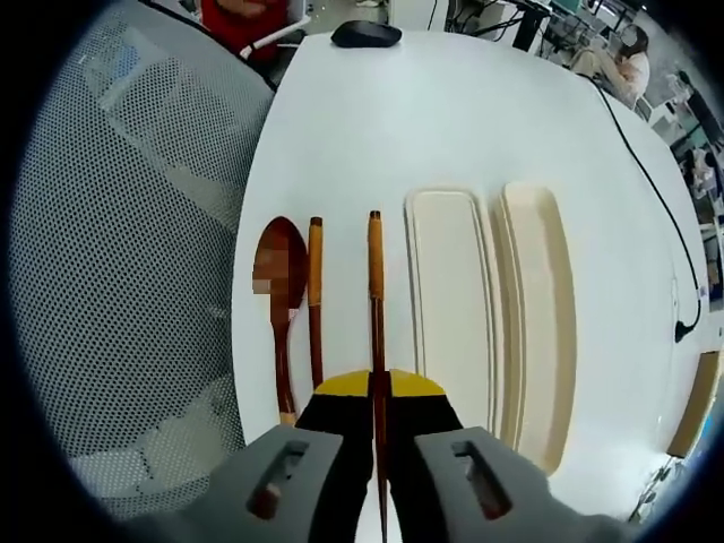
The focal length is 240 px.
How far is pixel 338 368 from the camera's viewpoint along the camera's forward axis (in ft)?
0.474

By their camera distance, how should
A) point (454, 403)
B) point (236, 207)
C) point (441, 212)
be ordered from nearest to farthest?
point (454, 403)
point (441, 212)
point (236, 207)

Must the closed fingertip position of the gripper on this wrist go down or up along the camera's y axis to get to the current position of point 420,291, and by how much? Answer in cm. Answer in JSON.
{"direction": "up", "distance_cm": 3.8}

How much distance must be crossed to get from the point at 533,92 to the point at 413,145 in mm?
230

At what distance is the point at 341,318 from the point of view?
0.152 m

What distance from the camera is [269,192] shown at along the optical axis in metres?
0.175

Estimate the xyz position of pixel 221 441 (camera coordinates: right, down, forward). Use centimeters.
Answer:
(-13.1, 15.2, 13.0)

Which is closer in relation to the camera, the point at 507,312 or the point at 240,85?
the point at 507,312

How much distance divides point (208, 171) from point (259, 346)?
0.152 m

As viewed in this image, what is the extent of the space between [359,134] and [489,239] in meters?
0.138

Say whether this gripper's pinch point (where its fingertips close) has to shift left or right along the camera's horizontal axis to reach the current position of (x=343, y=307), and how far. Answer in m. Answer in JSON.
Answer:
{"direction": "left", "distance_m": 0.031}

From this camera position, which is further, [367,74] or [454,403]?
[367,74]

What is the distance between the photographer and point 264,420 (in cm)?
13.5

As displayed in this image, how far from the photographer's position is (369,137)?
0.185m

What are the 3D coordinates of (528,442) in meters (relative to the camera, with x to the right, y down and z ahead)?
(0.117, 0.135, 0.114)

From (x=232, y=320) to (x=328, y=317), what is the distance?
0.251 feet

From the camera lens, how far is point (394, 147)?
18.1 centimetres

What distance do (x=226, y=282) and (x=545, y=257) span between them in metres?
0.259

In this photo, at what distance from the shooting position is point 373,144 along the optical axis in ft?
0.600

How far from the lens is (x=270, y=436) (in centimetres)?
5.4

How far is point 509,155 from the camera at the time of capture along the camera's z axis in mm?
178

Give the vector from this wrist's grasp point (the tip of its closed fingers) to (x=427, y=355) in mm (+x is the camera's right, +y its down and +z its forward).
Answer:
(23, 4, 16)

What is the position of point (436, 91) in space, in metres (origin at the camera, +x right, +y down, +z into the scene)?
(0.066, -0.185, 0.200)

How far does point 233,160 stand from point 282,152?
0.171ft

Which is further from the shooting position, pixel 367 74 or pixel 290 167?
pixel 367 74

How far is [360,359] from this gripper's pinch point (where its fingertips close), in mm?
28

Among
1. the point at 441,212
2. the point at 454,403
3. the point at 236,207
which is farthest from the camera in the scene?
the point at 236,207
